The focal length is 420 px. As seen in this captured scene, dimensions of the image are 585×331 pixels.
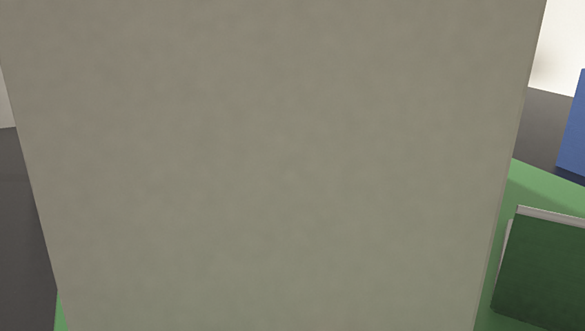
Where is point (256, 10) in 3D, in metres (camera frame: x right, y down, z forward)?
(-0.025, -0.110, 0.301)

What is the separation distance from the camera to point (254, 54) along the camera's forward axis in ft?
1.03

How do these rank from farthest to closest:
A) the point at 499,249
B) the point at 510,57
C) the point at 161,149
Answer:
the point at 499,249, the point at 161,149, the point at 510,57

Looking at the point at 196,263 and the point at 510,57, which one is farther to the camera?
the point at 196,263

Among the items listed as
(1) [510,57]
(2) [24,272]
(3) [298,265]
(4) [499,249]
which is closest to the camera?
(1) [510,57]

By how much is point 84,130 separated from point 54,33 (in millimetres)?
78

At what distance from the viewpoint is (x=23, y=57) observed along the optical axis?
0.33 m

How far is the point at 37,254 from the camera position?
1843mm

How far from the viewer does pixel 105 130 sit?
0.35 meters

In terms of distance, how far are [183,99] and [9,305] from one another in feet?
5.38

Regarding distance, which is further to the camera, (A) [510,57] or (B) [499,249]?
(B) [499,249]

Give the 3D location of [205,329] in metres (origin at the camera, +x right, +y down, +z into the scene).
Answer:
(-0.086, 0.164, 0.422)

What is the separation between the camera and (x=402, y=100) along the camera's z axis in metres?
0.32

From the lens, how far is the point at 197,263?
0.39 metres

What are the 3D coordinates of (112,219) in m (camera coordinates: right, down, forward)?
(-0.163, 0.049, 0.382)

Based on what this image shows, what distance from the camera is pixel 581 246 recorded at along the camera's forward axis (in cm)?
32.1

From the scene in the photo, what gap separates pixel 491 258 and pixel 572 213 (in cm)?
22.7

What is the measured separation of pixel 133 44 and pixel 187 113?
6.4 cm

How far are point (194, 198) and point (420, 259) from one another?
7.98 inches

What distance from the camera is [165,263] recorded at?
1.298 ft

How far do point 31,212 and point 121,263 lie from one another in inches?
84.53

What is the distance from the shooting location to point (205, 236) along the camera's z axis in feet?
1.25
